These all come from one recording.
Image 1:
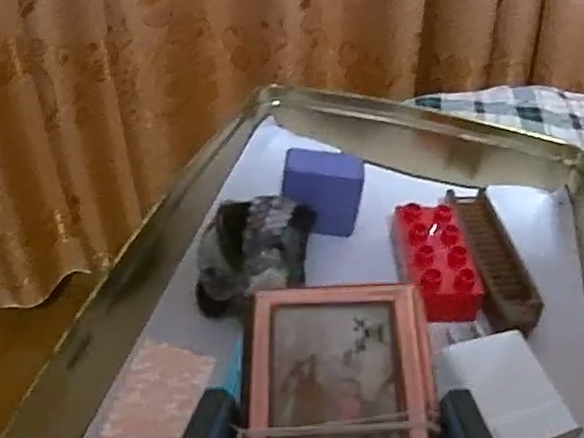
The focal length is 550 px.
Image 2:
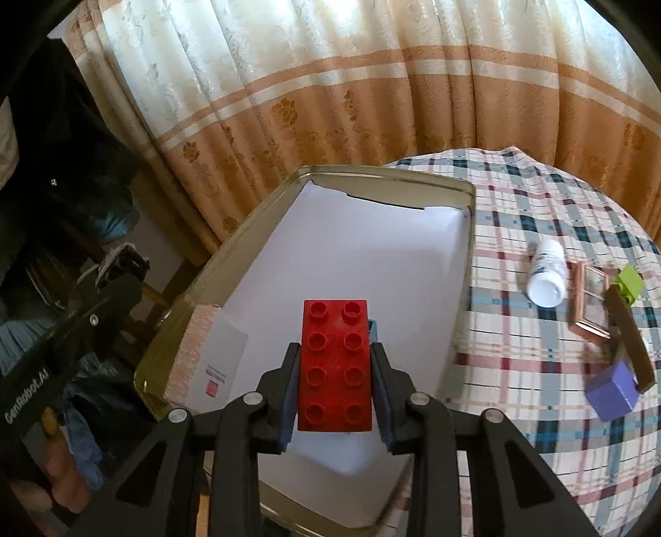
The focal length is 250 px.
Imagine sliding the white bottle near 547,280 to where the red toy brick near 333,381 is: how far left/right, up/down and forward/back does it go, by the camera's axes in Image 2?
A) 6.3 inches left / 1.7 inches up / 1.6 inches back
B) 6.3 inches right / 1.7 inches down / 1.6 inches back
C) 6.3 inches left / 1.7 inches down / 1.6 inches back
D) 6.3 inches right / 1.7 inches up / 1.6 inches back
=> C
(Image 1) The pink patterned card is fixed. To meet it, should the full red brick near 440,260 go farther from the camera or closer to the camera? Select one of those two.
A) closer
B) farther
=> A
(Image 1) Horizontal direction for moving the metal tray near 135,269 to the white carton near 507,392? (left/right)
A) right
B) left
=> A
